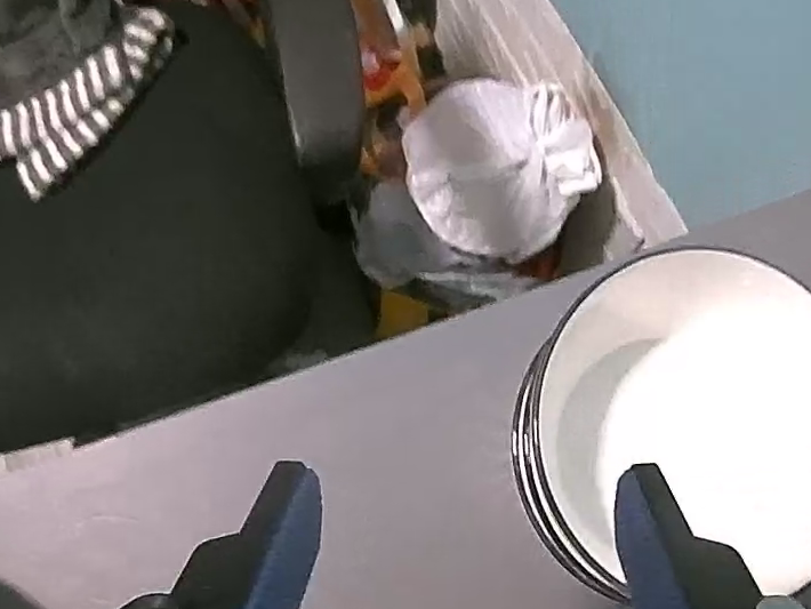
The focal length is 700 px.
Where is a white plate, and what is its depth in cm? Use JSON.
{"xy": [698, 362], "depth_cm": 23.1}
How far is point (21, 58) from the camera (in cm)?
55.1
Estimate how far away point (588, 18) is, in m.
0.661
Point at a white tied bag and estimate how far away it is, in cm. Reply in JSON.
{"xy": [502, 161], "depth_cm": 70.4}
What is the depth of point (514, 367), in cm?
29.1
